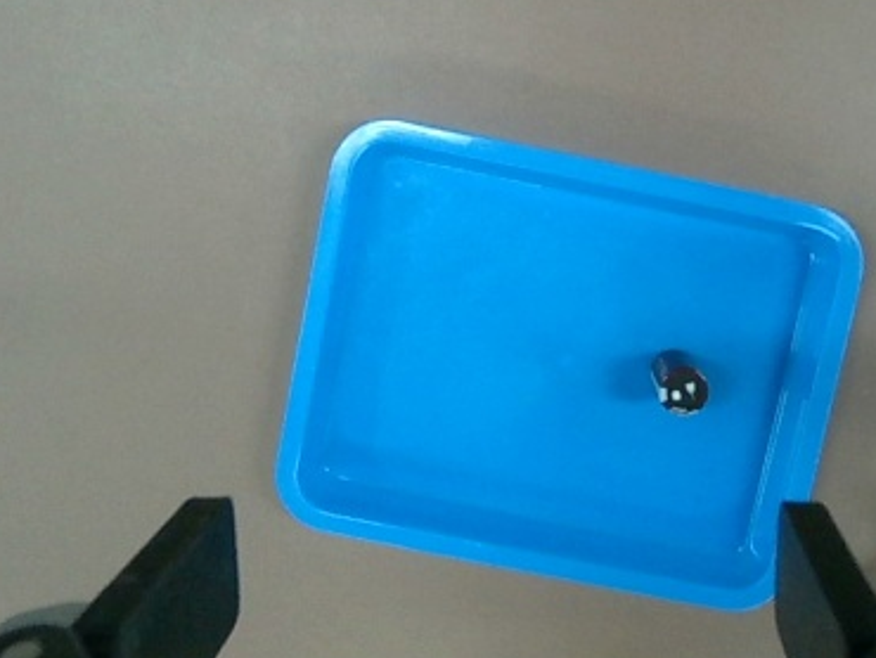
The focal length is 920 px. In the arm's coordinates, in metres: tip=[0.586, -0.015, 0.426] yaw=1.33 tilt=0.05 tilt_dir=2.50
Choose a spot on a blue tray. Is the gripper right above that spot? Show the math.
Blue tray: pixel (500, 285)
Where the gripper would land: (536, 274)
Error right in the picture ≈ -0.023 m
Error up in the picture ≈ -0.006 m
Picture right, in the arm's axes = (cos(yaw), sin(yaw)) = (cos(1.33), sin(1.33)) = (0.238, 0.971)
Picture up, in the arm's axes = (-sin(yaw), cos(yaw)) = (-0.971, 0.238)
Move = error right × picture right + error up × picture up = -0.023 × (0.238, 0.971) + (-0.006) × (-0.971, 0.238) = (0.000, -0.024) m
Goal = tip + move = (0.586, -0.015) + (0.000, -0.024) = (0.586, -0.039) m
Length of the move = √(0.000² + (-0.024)²) = 0.024 m
Lined up (within 0.02 m)? 0.024 ≥ 0.02, so no
